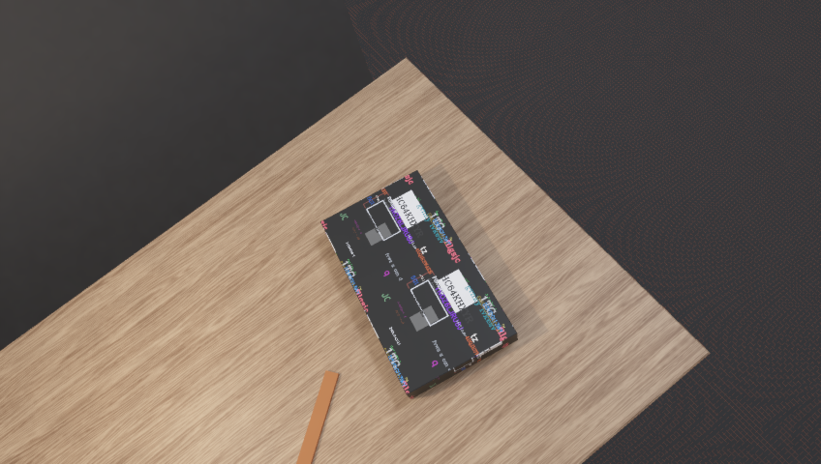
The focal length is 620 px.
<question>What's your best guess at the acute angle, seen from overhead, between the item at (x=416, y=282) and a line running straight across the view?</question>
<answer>approximately 63 degrees</answer>
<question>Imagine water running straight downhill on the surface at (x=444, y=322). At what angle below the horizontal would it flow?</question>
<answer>approximately 0 degrees</answer>
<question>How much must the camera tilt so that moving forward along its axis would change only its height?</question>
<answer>approximately 26 degrees</answer>
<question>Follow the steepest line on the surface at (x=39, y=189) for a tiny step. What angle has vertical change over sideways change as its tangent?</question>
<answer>approximately 90 degrees</answer>
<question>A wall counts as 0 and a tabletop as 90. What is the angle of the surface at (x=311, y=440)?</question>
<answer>approximately 89 degrees</answer>
